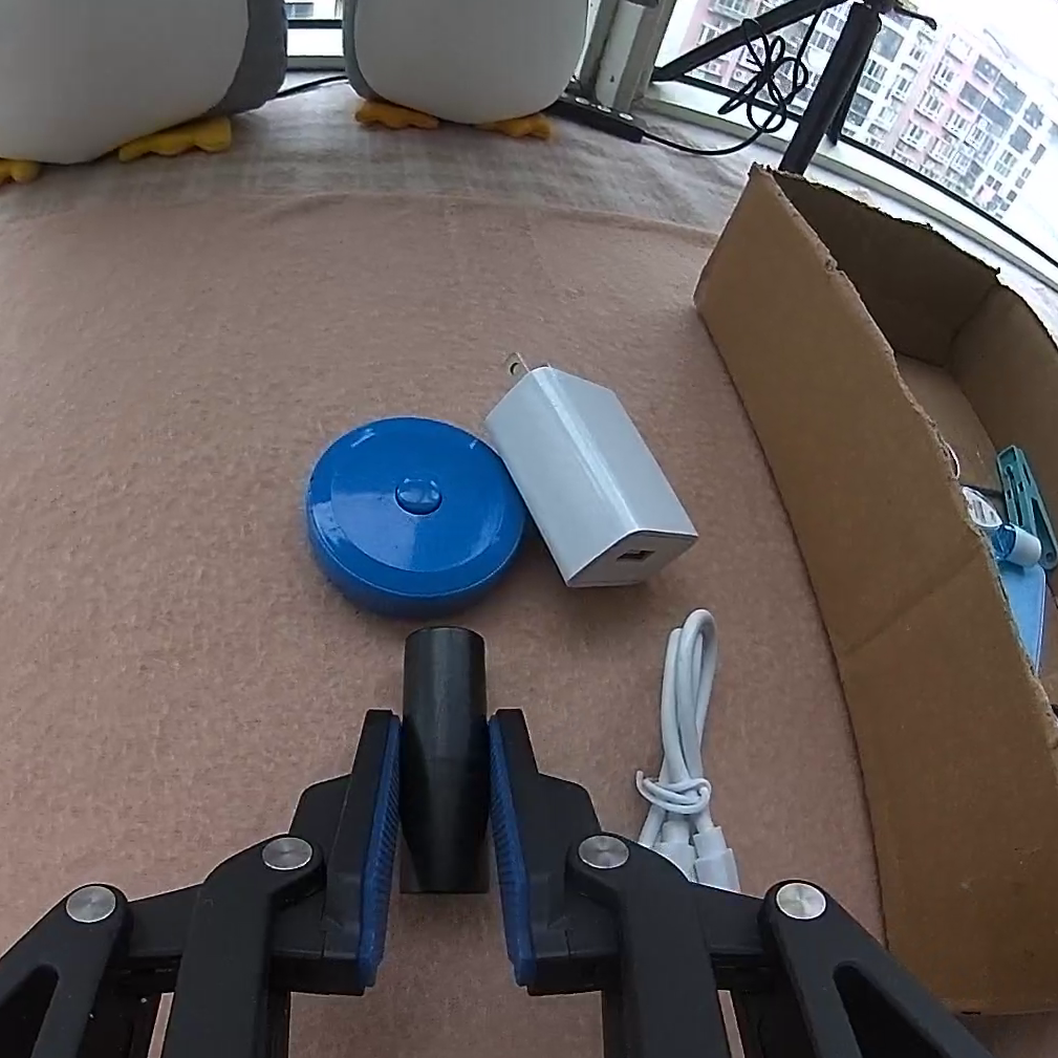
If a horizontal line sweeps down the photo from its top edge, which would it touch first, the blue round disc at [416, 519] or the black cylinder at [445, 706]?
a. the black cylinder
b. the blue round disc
b
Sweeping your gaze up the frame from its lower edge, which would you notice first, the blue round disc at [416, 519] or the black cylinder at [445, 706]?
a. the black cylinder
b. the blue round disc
a
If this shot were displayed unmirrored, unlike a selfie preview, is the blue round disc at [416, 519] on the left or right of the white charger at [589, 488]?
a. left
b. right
a
